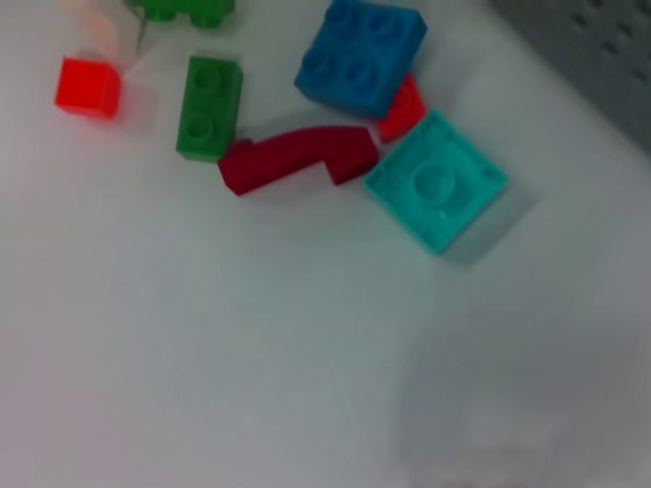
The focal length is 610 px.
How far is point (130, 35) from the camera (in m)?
0.211
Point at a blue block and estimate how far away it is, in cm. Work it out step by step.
Pixel: (358, 60)
Edge pixels: (318, 33), (405, 74)
Size in the image = √((405 − 318)² + (74 − 33)²) = 96 px
Actual size ≈ 3.0 cm
Depth = focal length × actual size ÷ size in the image = 610 × 3.0 ÷ 96 = 19.1 cm
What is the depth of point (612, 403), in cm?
19.0
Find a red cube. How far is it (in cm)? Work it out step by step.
Pixel: (89, 83)
Edge pixels: (84, 114), (93, 61)
Size in the image = √((93 − 84)² + (114 − 61)²) = 54 px
Actual size ≈ 1.8 cm
Depth = focal length × actual size ÷ size in the image = 610 × 1.8 ÷ 54 = 20.3 cm
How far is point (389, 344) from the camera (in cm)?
19.7
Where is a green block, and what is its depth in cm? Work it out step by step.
Pixel: (214, 83)
Edge pixels: (202, 160), (217, 60)
Size in the image = √((217 − 202)² + (160 − 60)²) = 101 px
Actual size ≈ 3.4 cm
Depth = focal length × actual size ÷ size in the image = 610 × 3.4 ÷ 101 = 20.5 cm
